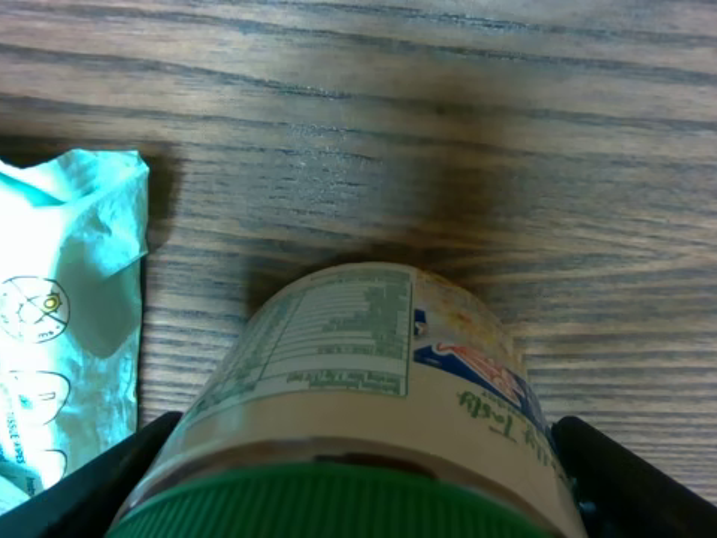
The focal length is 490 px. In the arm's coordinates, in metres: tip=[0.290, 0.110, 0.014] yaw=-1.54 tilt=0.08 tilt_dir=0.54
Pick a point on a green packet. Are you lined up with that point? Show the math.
Green packet: pixel (26, 241)
Spot straight below the gripper: (382, 377)
Error right in the picture ≈ -0.057 m
Error up in the picture ≈ 0.042 m
Picture right, in the arm's axes = (cos(yaw), sin(yaw)) = (cos(-1.54), sin(-1.54)) = (0.031, -1.000)
Picture up, in the arm's axes = (-sin(yaw), cos(yaw)) = (1.000, 0.031)
Move = error right · picture right + error up · picture up = -0.057 · (0.031, -1.000) + 0.042 · (1.000, 0.031) = (0.040, 0.058) m
Goal = tip + move = (0.290, 0.110) + (0.040, 0.058) = (0.330, 0.168) m
Distance to move = √(0.040² + 0.058²) = 0.070 m
Lined up (within 0.02 m)? 0.070 ≥ 0.02, so no
